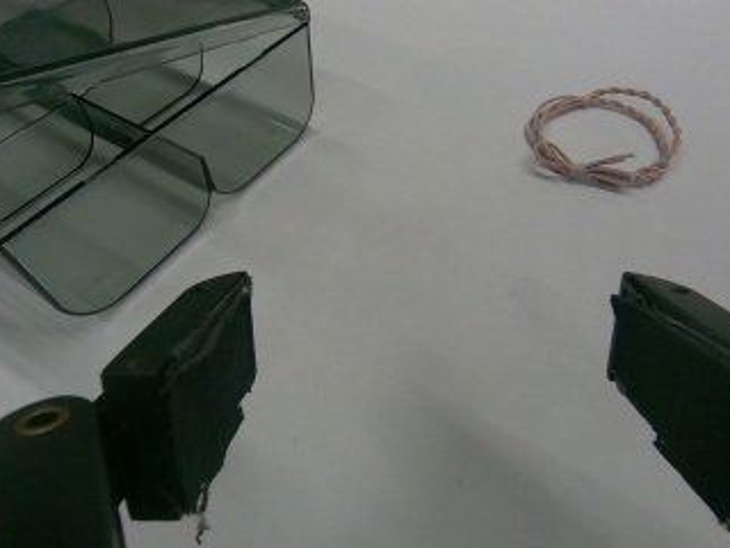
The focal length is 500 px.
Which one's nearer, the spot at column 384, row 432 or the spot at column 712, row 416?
spot at column 712, row 416

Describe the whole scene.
Two dark, worn gripper fingers reach in from the lower left and right over a plain white surface. A transparent, smoky-coloured container with divided sections sits at the upper left, and a pinkish-brown twisted cord lies looped at the upper right. The space between the fingers is empty.

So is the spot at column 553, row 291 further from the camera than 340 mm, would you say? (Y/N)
N.

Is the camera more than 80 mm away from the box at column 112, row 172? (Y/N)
Y.

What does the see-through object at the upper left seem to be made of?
Clear, tinted plastic

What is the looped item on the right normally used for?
It is string or cord, normally used for tying or binding things.

